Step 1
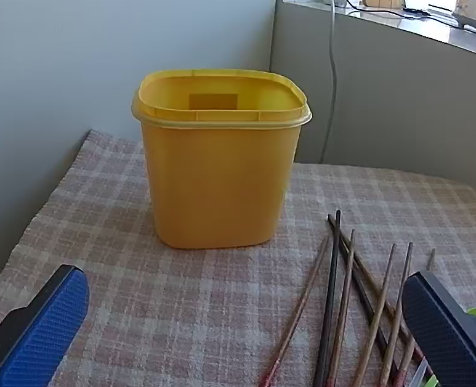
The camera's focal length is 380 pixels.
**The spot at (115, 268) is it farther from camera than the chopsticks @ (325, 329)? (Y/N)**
Y.

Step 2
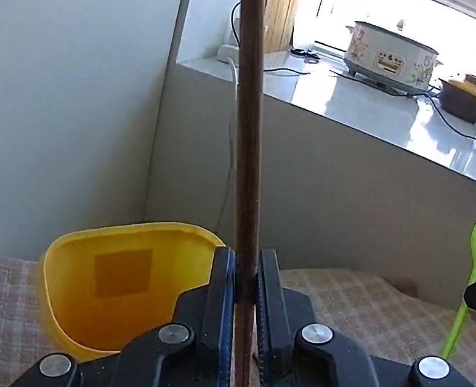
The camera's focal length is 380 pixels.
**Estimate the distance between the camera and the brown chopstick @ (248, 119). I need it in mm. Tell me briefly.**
Depth: 86 millimetres.

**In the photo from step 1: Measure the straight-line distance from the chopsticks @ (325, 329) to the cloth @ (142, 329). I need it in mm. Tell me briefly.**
About 140 millimetres apart.

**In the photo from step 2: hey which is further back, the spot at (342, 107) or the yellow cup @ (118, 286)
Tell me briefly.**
The spot at (342, 107).

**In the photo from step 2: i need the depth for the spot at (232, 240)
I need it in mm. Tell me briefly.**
That's 649 millimetres.

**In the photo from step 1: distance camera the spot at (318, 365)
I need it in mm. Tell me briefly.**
252 millimetres, roughly.

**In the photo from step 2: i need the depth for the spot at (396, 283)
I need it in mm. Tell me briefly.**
I'd say 577 millimetres.

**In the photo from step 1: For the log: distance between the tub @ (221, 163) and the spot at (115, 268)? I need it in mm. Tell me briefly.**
Roughly 134 millimetres in a straight line.

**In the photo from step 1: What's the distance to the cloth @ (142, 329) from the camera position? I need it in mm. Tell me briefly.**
It's about 271 millimetres away.

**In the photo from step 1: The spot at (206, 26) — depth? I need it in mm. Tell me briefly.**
Around 550 millimetres.

